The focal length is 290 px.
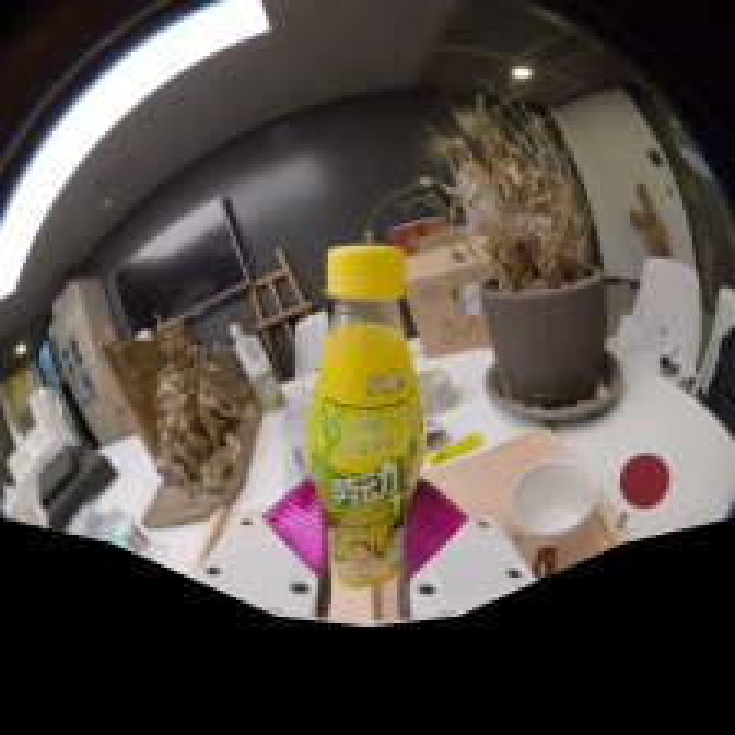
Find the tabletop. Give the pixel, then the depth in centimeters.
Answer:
[464, 415], 49.2 centimeters

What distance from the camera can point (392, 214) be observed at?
218.0 centimetres

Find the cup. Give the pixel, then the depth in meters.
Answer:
[552,506], 0.238 meters

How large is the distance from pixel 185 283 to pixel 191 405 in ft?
6.98

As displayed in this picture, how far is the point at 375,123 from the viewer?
6.148 ft

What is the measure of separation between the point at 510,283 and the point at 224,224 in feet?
7.83

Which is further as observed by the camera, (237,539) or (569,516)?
(569,516)

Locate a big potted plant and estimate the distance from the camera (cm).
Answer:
(536,237), 34.6 cm

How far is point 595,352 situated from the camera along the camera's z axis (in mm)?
323

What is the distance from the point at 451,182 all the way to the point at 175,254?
2.58m

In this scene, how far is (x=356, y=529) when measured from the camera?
116mm

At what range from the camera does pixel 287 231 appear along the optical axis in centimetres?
215.0

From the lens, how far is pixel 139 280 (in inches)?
79.39

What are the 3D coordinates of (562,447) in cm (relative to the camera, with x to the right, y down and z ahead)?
(25.6, 10.7, 30.2)

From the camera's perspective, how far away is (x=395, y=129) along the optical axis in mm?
1914

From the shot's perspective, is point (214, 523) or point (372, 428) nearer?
point (372, 428)

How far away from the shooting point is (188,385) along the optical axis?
579 mm

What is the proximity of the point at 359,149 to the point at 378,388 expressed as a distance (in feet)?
8.72

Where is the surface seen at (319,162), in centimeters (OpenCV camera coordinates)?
(-41.1, -174.6, 197.3)

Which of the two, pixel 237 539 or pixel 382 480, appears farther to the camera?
pixel 382 480

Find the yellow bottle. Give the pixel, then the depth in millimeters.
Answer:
(365, 421), 98 millimeters
